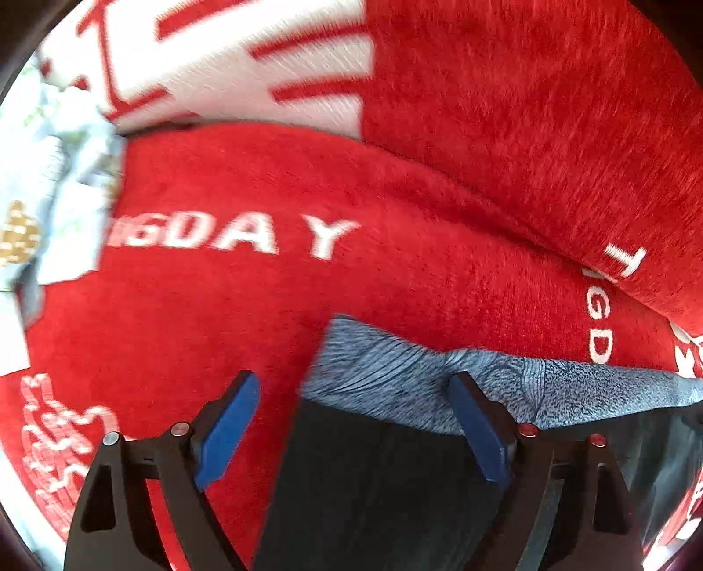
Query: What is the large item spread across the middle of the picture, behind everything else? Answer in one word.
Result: Blanket
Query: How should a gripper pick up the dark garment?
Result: Pinch a fold of the band and lift gently.
Query: What's the z-distance of point (419, 242) from the camera, in cm? Roughly is fine.
Result: ~16 centimetres
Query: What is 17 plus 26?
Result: It's 43.
Query: From the camera, how far is the red blanket at pixel (263, 307), in cm? Roughly is fine.
Result: ~14 centimetres
Query: Range to the folded dark pants at pixel (374, 483), in cm? Roughly is fine.
Result: ~11 centimetres
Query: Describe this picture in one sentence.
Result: A gripper's fingers are over a dark garment with a grey-blue band, lying on a red cloth with white lettering, with some pale patterned fabric at the left edge.
